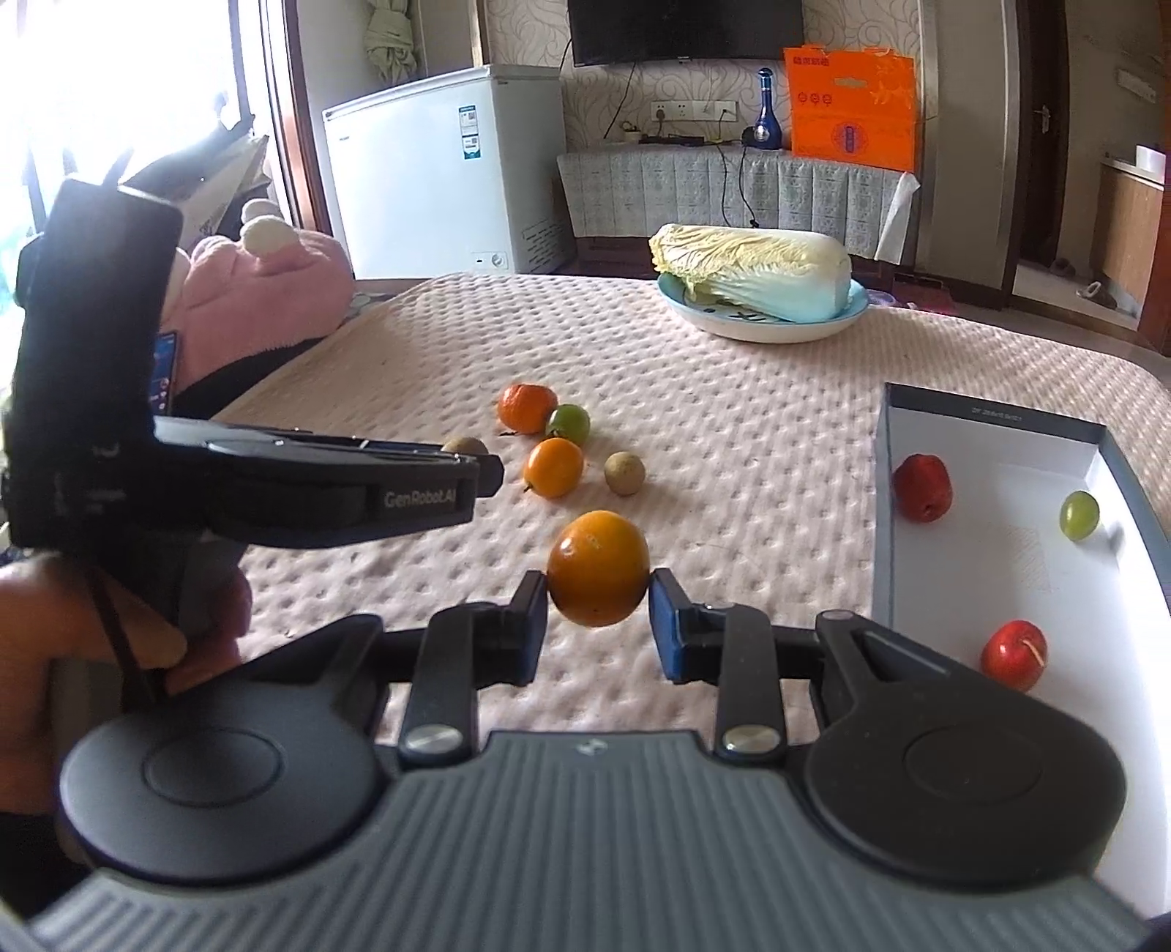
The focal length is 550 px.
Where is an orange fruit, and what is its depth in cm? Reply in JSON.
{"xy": [599, 560], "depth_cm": 13.2}
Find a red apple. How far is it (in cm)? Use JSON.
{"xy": [921, 484], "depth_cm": 24.2}
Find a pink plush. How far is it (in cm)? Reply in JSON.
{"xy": [238, 305], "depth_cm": 43.0}
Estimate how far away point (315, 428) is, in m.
0.384
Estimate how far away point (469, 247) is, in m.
1.838
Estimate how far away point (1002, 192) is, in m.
1.425
